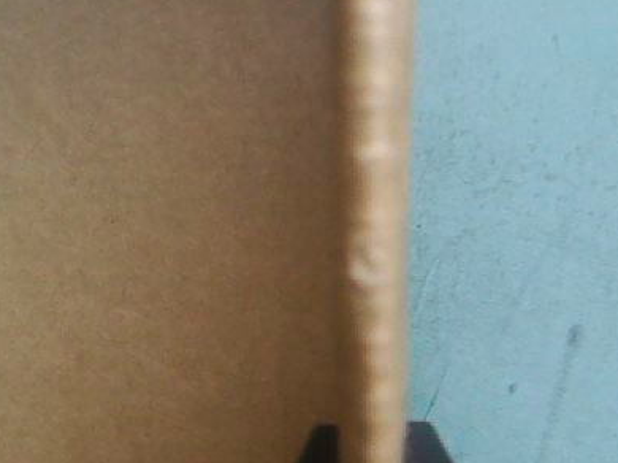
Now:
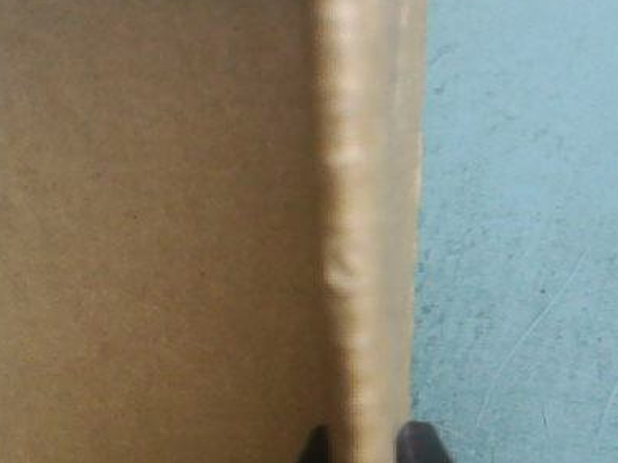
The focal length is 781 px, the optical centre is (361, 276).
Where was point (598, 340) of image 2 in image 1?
[417, 225]
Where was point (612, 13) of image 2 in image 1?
out of view
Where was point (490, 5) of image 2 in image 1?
out of view
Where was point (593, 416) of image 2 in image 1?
[412, 293]
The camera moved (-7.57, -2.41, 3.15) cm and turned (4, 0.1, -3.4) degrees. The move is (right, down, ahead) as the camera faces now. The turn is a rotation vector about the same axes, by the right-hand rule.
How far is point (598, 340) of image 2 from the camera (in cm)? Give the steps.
Same point in image 1: (417, 225)
Lens distortion: small
With the camera's turn undone = (417, 225) rotated by (-4, -0.1, 3.4) degrees = (417, 283)
Parallax in x = 417 - 598 = -181 px
Pixels from centre = 417 - 361 = 56 px
Depth = (focal length * move right - pixels from centre * move ahead) / parallax = (781 * (-7.57) - 56 * 3.15) / (-181) = (-5912.17 - 176.4) / (-181) = -6088.57 / (-181) = 33.6 cm
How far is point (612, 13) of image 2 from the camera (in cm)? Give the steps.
Same point in image 1: out of view, so can't triangulate
Estimated depth ~ 37.3 cm
